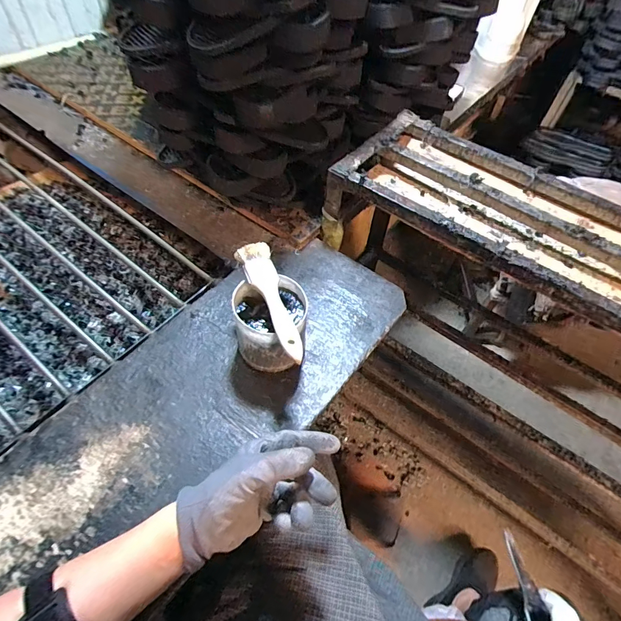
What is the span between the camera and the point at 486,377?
52.88 inches

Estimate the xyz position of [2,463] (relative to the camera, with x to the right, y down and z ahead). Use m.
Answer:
(-0.337, 0.167, 0.421)

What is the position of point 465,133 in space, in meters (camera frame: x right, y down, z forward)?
(0.834, -0.952, 2.074)

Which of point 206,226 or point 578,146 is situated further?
point 578,146

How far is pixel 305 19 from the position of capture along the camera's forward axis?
1.507ft

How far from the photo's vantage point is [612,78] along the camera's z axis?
1.377 metres

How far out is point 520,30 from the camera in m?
1.119

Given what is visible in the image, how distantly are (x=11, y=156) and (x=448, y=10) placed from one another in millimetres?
1012

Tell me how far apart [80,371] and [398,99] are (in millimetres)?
733

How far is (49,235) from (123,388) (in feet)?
1.505

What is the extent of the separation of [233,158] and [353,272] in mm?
257

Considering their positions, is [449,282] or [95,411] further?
[449,282]

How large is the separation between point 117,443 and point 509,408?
125.1 cm

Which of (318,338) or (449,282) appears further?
(449,282)

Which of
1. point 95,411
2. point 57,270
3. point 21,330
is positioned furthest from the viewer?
point 57,270

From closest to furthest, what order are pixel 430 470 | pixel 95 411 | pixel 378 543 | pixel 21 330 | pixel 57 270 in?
1. pixel 95 411
2. pixel 21 330
3. pixel 57 270
4. pixel 378 543
5. pixel 430 470

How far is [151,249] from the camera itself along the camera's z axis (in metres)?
0.756

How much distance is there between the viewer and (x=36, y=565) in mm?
367

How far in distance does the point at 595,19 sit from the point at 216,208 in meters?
1.551

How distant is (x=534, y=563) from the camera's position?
3.331ft

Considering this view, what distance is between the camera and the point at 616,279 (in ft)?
1.703

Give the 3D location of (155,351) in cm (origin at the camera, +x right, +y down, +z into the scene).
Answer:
(-20.6, 5.4, 51.1)

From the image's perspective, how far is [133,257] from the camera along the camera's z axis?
73.3cm
